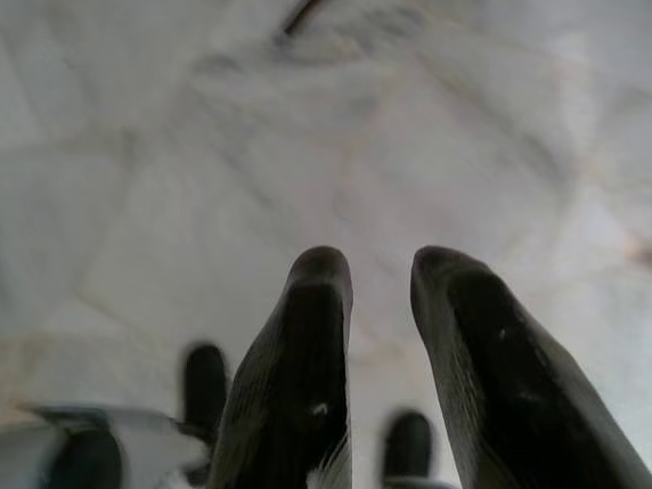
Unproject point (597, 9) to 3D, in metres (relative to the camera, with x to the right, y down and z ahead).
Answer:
(0.473, -0.409, 0.776)

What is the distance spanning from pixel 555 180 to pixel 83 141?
0.792 m

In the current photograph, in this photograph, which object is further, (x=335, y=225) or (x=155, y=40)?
(x=155, y=40)

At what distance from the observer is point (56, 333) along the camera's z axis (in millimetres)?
778

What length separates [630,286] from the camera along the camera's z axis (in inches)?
23.58

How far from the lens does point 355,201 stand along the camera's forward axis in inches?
27.41

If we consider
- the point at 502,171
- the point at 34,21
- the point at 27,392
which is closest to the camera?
the point at 502,171

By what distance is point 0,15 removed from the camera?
2.948 feet

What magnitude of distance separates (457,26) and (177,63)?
0.499 metres

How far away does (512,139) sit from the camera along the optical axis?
691mm

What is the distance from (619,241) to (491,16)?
440mm

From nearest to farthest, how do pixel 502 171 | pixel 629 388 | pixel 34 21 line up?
pixel 629 388, pixel 502 171, pixel 34 21

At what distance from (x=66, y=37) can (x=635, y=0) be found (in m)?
1.035

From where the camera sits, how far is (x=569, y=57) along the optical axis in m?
0.754

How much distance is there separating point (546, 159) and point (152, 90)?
2.204ft

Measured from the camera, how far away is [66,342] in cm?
77.0

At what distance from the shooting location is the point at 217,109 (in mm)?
794

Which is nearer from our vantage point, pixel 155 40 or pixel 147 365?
pixel 147 365

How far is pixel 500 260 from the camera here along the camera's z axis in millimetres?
630

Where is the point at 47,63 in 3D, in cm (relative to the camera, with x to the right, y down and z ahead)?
(-52.6, -34.3, 86.3)

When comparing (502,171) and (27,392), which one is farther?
(27,392)

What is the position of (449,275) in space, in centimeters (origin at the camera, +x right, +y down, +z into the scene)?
(2.1, 0.5, 7.9)

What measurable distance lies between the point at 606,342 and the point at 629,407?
0.269ft
